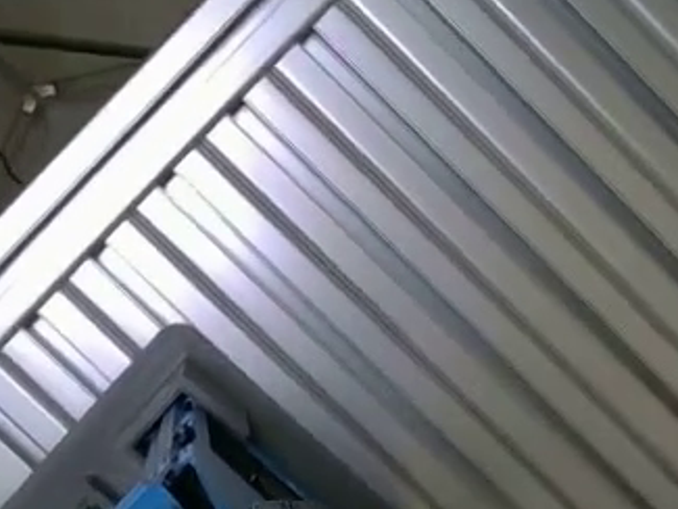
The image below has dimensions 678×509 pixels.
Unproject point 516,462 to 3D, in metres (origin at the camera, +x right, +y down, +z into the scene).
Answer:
(0.073, 0.087, 0.350)

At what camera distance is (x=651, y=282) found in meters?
0.36

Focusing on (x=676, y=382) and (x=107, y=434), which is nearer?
(x=107, y=434)

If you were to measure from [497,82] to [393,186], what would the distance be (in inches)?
2.37

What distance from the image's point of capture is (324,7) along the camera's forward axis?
33.9 cm

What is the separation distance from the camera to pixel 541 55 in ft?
1.16

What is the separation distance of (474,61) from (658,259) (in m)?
0.11

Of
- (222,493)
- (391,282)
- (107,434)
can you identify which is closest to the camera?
(222,493)

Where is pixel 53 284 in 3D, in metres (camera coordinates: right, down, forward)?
(-0.116, 0.012, 0.322)

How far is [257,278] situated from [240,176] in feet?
0.14

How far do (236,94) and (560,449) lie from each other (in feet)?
0.65

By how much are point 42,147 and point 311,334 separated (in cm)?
87.0

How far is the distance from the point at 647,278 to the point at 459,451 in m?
0.10

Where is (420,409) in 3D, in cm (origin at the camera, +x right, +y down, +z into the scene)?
(3.3, 6.5, 34.4)

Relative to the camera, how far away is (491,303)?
0.35 m

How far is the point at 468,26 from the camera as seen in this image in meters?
0.35

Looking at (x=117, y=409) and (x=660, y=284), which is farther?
(x=660, y=284)

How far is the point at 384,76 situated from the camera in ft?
1.12

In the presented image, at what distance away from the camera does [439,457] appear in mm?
346

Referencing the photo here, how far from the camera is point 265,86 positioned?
1.101 ft

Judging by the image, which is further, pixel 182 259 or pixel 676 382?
pixel 676 382

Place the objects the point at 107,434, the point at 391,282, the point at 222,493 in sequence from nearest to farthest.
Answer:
the point at 222,493 → the point at 107,434 → the point at 391,282

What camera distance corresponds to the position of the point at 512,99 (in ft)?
1.15
